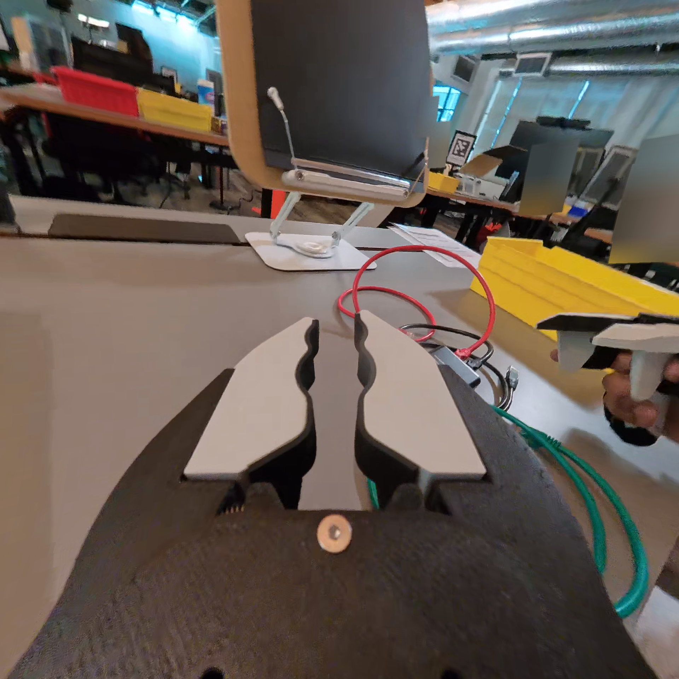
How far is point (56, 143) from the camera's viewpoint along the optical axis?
4.464 ft

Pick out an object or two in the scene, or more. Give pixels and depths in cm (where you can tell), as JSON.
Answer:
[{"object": "yellow bin", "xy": [551, 279], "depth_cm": 45.5}, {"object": "switch", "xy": [455, 364]}, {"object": "laptop stand", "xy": [312, 250], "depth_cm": 52.6}]

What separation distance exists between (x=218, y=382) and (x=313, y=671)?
0.069m

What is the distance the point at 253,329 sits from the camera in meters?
0.319

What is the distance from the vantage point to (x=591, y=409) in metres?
0.341

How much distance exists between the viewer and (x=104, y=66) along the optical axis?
5.972 ft

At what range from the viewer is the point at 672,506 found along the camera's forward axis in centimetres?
25.0

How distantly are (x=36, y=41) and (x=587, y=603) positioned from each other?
3638 mm

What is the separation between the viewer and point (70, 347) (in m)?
0.242

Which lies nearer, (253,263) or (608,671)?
(608,671)

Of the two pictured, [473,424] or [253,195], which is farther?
[253,195]

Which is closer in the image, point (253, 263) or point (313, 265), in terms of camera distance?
point (253, 263)

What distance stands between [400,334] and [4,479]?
0.230m

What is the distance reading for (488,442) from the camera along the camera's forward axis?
0.229 ft

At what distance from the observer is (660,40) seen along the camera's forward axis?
3582 millimetres

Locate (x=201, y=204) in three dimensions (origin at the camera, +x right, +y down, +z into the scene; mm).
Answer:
(-1450, -1417, 2999)

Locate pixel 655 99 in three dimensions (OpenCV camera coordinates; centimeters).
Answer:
(506.6, -384.9, 456.2)

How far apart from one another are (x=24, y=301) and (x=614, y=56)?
781.2 centimetres
